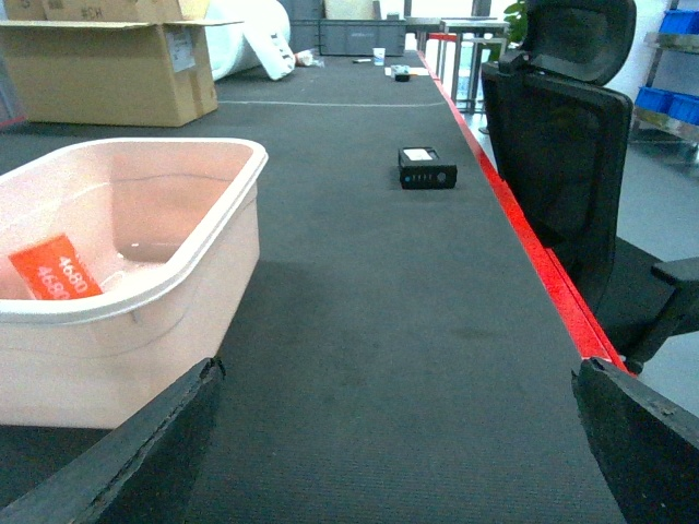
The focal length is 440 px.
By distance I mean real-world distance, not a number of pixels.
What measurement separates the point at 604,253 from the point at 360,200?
1.844 feet

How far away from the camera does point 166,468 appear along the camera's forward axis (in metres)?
0.08

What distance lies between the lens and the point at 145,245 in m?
0.55

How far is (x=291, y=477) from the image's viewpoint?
315 millimetres

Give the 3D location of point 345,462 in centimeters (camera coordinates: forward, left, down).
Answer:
(32.4, 0.9, 14.1)

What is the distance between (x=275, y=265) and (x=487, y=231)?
0.32 meters

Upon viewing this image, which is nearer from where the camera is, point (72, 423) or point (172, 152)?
point (72, 423)

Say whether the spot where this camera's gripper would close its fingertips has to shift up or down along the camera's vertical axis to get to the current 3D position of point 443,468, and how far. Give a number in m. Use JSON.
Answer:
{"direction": "down", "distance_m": 0.121}

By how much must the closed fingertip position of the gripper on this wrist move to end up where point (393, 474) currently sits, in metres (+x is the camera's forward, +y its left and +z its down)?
(0.215, -0.017, 0.123)

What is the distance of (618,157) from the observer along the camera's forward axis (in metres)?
0.78

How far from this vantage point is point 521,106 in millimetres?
943

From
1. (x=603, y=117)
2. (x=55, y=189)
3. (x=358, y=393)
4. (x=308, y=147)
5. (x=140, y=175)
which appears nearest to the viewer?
(x=358, y=393)

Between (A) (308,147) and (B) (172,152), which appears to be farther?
(A) (308,147)

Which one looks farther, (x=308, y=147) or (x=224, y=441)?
(x=308, y=147)

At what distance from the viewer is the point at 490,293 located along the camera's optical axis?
1.676 ft

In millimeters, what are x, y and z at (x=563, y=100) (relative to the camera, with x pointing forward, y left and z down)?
(830, -390, -326)

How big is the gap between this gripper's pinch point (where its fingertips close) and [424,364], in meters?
0.32

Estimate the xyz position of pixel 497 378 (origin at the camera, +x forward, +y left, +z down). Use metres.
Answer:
(0.393, -0.125, 0.095)

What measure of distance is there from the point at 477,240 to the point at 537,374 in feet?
0.89

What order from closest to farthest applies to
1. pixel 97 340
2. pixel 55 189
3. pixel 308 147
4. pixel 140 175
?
1. pixel 97 340
2. pixel 55 189
3. pixel 140 175
4. pixel 308 147

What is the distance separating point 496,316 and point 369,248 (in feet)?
0.67

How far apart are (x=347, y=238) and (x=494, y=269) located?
0.678ft

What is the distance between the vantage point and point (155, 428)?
77 millimetres

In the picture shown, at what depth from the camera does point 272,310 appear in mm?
479

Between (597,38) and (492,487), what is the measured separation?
0.88 m

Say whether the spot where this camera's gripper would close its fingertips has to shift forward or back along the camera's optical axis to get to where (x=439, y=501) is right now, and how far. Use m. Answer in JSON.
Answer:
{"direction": "forward", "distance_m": 0.198}

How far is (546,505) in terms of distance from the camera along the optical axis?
29.7cm
